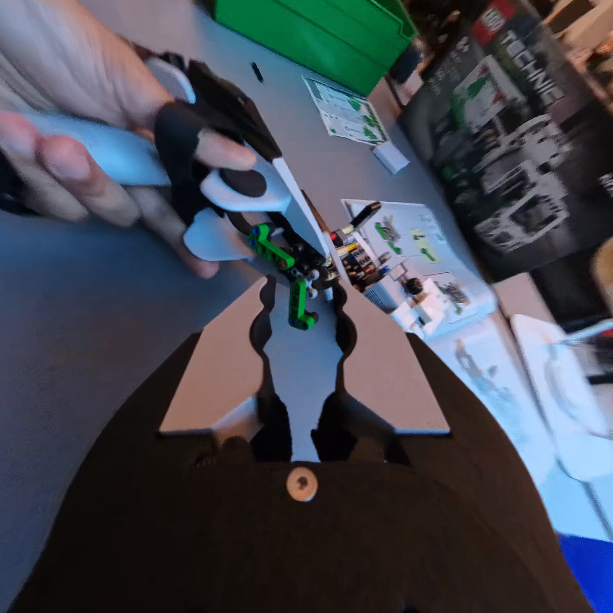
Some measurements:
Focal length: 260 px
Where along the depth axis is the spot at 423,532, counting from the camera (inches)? 1.7 in
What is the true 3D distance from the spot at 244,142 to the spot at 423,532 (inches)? 7.0 in
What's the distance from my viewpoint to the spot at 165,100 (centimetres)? 11.5 cm
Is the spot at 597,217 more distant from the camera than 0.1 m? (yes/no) yes
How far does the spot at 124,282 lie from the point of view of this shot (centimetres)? 17.0 cm
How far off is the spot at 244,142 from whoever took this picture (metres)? 0.148 m
